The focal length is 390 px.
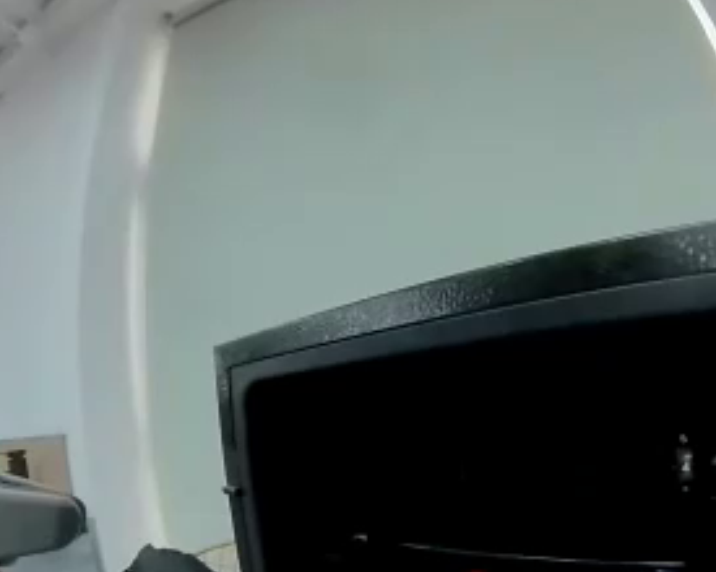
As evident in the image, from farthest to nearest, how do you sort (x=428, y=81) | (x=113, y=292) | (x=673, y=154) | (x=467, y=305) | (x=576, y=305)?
(x=113, y=292) → (x=428, y=81) → (x=673, y=154) → (x=467, y=305) → (x=576, y=305)

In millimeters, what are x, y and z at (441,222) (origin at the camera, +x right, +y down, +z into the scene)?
(180, -145, 877)

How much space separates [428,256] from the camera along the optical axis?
87.2cm

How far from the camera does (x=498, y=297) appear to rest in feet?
0.541

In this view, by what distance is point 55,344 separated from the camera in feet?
3.325

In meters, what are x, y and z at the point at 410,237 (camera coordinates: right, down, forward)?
(0.115, -0.110, 0.899)

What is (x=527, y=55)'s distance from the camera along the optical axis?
35.15 inches

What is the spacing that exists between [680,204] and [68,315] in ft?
4.992

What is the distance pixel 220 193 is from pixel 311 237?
14.04 inches

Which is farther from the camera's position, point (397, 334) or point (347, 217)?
point (347, 217)

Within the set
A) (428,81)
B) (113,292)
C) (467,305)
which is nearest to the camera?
(467,305)

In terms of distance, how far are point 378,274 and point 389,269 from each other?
0.087 ft

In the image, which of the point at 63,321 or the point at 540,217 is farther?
the point at 63,321

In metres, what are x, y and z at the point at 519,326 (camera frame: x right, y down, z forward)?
(0.067, 0.015, 0.156)

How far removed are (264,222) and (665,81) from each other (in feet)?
3.398

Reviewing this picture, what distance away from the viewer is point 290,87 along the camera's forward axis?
3.797ft

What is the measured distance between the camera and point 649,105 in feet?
2.462

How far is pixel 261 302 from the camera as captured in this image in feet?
3.340

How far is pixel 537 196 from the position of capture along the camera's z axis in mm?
803

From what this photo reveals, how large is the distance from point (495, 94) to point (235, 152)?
722 millimetres

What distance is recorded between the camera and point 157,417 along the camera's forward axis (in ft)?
3.565

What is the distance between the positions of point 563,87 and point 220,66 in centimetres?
107.3

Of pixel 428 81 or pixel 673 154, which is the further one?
pixel 428 81
